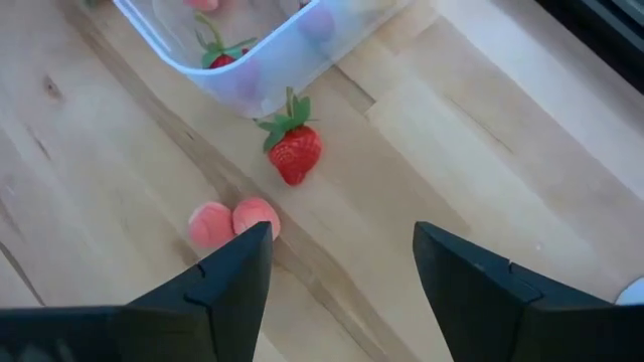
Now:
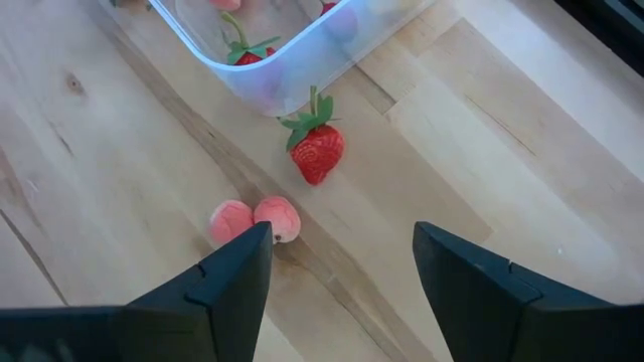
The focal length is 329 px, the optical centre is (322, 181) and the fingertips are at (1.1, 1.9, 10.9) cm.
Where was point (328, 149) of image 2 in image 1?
[305, 150]
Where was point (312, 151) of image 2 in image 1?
[289, 152]
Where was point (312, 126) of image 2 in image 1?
[288, 127]
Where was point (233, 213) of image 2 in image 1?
[212, 215]
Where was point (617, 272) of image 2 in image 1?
[593, 268]
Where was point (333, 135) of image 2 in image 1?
[310, 136]
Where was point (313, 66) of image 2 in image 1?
[290, 67]
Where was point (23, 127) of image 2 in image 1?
out of view
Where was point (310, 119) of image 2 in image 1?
[286, 120]
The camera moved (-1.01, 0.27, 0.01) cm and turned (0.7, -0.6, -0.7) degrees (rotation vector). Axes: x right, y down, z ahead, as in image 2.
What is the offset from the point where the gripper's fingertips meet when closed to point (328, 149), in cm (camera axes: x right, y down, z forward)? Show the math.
Match in image 1: (305, 150)
Lens distortion: small
Without the rotation = (305, 150) rotated by (-0.7, 0.6, 0.7) degrees = (309, 154)
Disparity in x = 309 - 328 = -19 px
Pixels from centre = 309 - 322 = -13 px
Depth = (focal length · move right - pixels from centre · move ahead) / disparity = (329 · (-1.01) - (-13) · 0.01) / (-19) = (-332.29 - (-0.13)) / (-19) = -332.16 / (-19) = 17.5 cm
Right of the camera = (x - centre x) · depth / focal length = (328 - 322) · 17.5 / 329 = 0.3 cm
Down from the camera = (y - centre y) · depth / focal length = (149 - 181) · 17.5 / 329 = -1.7 cm
From the fingertips = (right, down, depth) - fingertips = (0.3, -1.7, 17.5) - (1.1, 1.9, 10.9) = (-0.8, -3.6, 6.6) cm
If I closed now, would that point be between the fingertips? no
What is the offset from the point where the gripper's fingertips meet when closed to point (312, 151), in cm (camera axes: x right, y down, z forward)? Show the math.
Match in image 1: (289, 152)
Lens distortion: small
Without the rotation = (289, 152) rotated by (-0.7, 0.6, 0.7) degrees = (293, 156)
Disparity in x = 293 - 312 = -19 px
Pixels from centre = 293 - 322 = -29 px
Depth = (focal length · move right - pixels from centre · move ahead) / disparity = (329 · (-1.01) - (-29) · 0.01) / (-19) = (-332.29 - (-0.29)) / (-19) = -332 / (-19) = 17.5 cm
Right of the camera = (x - centre x) · depth / focal length = (312 - 322) · 17.5 / 329 = -0.5 cm
Down from the camera = (y - centre y) · depth / focal length = (151 - 181) · 17.5 / 329 = -1.6 cm
From the fingertips = (right, down, depth) - fingertips = (-0.5, -1.6, 17.5) - (1.1, 1.9, 10.9) = (-1.6, -3.5, 6.6) cm
If I closed now, would that point be between the fingertips? no
